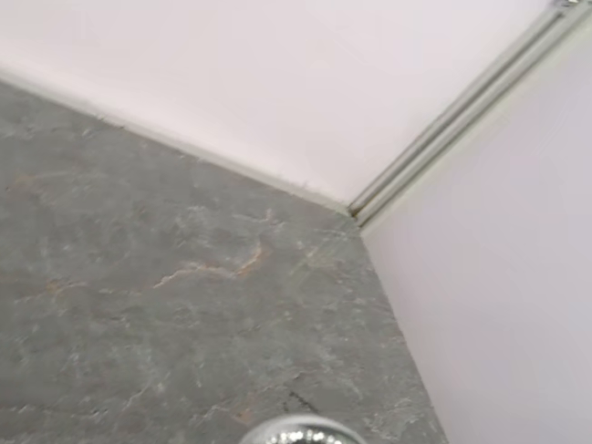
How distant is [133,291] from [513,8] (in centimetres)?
55.0

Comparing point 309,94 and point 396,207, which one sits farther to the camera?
point 396,207

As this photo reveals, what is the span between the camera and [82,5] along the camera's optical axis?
58.7 cm

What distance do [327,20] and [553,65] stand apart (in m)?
0.30

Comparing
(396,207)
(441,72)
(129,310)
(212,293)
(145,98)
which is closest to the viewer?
(129,310)

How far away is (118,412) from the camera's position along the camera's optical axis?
427 millimetres

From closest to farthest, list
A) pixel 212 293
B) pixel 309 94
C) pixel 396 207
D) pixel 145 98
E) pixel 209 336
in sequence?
1. pixel 209 336
2. pixel 212 293
3. pixel 145 98
4. pixel 309 94
5. pixel 396 207

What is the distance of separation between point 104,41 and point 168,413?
0.35m

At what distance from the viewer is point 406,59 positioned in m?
0.77

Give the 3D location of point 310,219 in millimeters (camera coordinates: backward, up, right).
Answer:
(-800, -1, 19)

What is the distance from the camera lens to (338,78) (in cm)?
75.6

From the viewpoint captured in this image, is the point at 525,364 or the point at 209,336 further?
the point at 525,364

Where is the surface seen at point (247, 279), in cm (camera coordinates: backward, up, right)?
(-62.9, -5.8, -5.0)

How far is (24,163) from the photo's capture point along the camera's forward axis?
52.1cm

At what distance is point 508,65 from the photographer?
0.81 metres

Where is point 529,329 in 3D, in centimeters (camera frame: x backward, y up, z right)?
(-71.8, -12.2, 27.5)

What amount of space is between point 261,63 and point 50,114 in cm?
23.3

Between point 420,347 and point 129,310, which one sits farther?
point 420,347

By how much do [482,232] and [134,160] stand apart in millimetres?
441

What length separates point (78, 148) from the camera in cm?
57.9

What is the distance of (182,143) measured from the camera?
0.71 metres

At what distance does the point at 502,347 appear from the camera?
0.73 m

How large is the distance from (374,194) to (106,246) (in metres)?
0.48
